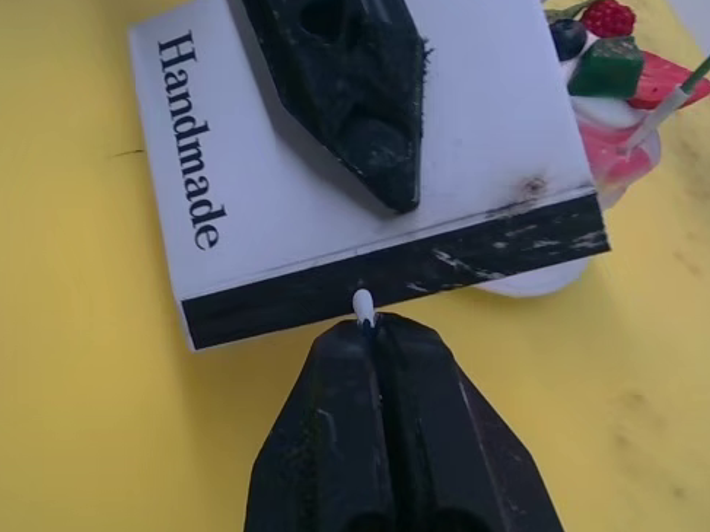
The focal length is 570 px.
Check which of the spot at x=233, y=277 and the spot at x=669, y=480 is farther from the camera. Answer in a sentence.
The spot at x=669, y=480 is further.
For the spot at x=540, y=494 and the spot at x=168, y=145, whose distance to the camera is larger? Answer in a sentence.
The spot at x=168, y=145 is farther.
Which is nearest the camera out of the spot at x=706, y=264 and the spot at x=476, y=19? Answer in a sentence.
The spot at x=476, y=19 is closer.
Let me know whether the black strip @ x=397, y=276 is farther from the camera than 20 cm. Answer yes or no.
no
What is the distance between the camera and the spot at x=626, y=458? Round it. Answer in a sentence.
It's about 22 cm away.
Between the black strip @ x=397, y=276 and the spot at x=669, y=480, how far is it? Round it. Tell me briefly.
Best guess: 19 cm.
